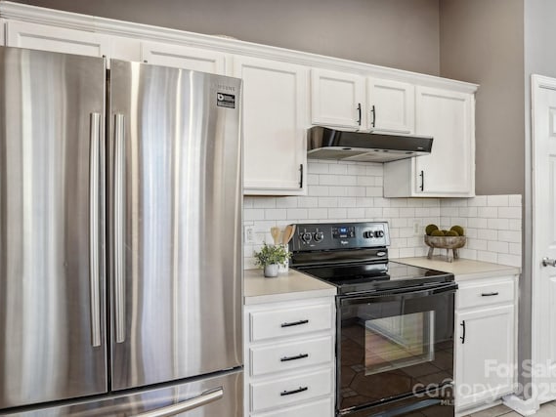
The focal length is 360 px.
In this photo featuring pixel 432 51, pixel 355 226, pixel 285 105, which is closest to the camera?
pixel 285 105

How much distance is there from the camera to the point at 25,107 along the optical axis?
43.3 inches

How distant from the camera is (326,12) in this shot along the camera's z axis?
2.65 meters

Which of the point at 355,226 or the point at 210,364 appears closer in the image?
the point at 210,364

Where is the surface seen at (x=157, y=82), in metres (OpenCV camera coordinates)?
(-0.43, -0.45, 1.27)

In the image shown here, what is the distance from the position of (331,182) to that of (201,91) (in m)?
1.44

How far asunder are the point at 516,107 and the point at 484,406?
200cm

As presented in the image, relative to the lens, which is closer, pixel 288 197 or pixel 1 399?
pixel 1 399

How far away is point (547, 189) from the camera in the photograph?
239 cm

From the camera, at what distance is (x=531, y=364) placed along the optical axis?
7.68 ft

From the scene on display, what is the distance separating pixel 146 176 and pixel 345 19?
7.24 feet

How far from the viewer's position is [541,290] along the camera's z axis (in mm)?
2373

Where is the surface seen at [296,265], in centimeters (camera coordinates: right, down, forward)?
(12, 38, 236)

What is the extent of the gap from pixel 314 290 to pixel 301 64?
134 centimetres

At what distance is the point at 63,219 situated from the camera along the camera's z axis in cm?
114

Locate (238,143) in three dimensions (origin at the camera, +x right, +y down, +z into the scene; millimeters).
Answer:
(-156, -261, 1413)

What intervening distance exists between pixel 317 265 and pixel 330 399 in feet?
2.71

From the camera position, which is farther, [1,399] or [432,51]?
[432,51]

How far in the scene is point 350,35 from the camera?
8.95 ft

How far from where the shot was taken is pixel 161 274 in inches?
49.7

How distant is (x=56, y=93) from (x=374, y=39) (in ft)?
7.98

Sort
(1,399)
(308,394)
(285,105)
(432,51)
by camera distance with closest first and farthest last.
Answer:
(1,399) < (308,394) < (285,105) < (432,51)

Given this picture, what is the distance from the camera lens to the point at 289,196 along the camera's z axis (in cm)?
241
